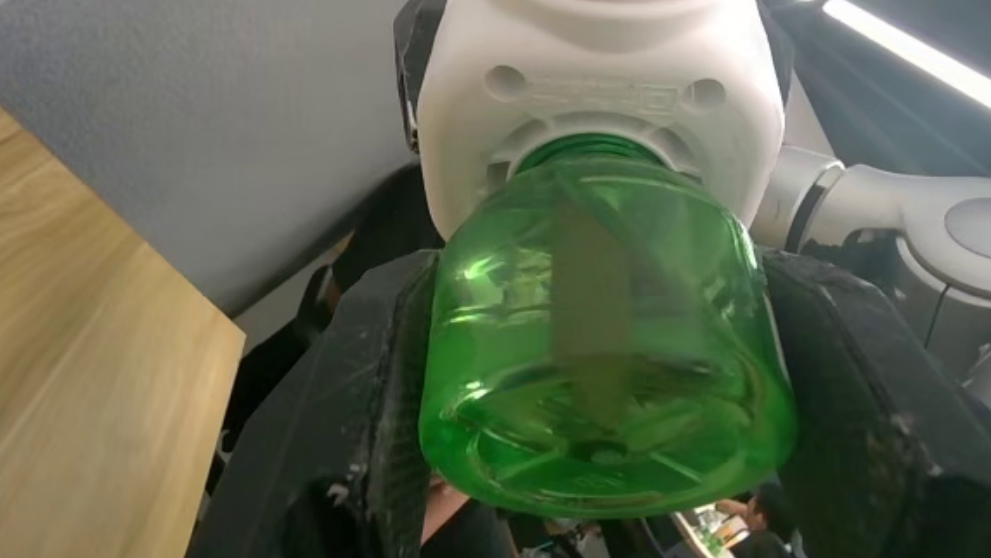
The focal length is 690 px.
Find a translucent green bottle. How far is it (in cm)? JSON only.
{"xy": [607, 378], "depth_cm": 6.8}
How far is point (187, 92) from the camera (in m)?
0.673
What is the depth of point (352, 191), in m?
0.929
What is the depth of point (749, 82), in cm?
9.1
